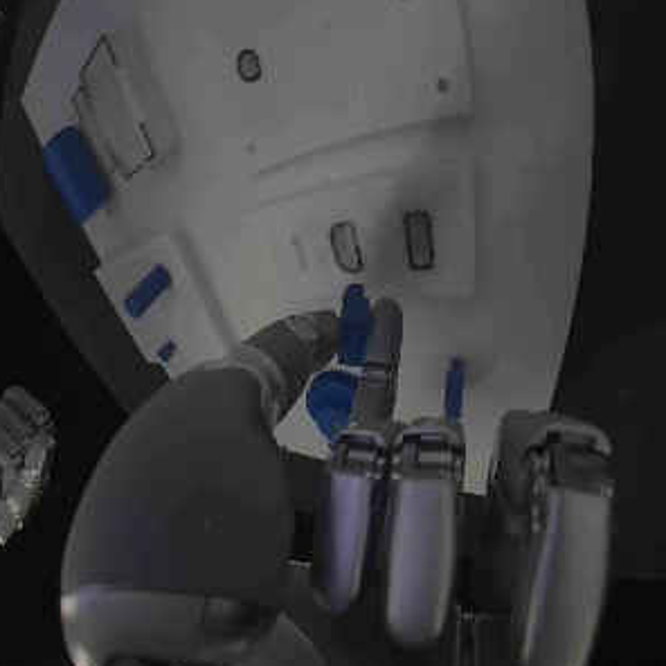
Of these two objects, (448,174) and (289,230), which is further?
(289,230)

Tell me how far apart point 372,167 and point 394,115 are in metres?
0.025

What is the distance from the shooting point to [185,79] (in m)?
0.137

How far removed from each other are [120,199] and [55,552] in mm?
1089

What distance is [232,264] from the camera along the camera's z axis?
0.654 feet

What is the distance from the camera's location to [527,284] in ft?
0.434

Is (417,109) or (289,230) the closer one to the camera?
(417,109)

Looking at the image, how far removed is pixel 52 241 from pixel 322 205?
383 millimetres

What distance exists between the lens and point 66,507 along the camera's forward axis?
0.682 m

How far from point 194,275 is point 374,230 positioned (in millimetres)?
135

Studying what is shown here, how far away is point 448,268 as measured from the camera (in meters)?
0.137

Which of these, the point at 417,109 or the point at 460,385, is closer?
the point at 417,109

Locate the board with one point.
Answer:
(430, 32)

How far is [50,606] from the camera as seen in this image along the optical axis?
0.581 m

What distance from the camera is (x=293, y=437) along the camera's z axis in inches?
11.47

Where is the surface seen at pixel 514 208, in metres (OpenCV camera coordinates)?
(0.079, -0.045, 0.119)

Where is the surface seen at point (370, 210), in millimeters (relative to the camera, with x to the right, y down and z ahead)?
(17, -46, 138)

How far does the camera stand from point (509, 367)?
0.159m
